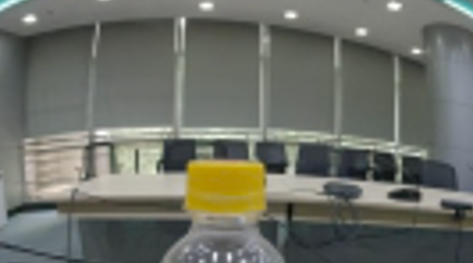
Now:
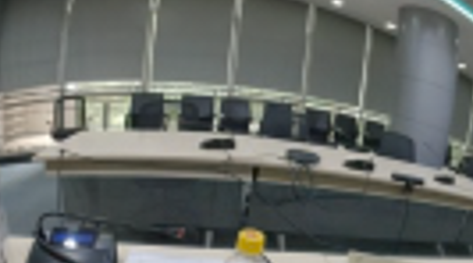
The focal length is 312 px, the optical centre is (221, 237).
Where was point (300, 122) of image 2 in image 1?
[337, 163]
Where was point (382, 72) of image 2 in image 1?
[414, 103]
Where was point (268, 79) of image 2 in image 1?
[301, 120]
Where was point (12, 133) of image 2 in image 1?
[45, 179]
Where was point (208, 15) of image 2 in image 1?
[234, 56]
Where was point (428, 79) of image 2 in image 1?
[461, 101]
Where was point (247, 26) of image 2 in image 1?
[275, 65]
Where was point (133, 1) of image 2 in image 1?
[158, 44]
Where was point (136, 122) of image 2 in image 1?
[168, 167]
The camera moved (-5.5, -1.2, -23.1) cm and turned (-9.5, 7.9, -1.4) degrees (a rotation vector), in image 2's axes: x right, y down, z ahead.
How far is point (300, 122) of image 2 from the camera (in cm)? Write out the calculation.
In image 1: (337, 163)
Lens distortion: too large to triangulate
Depth by eye ≈ 492.9 cm
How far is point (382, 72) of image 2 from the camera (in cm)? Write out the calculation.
In image 1: (414, 103)
Lens distortion: too large to triangulate
Depth by eye ≈ 506.6 cm
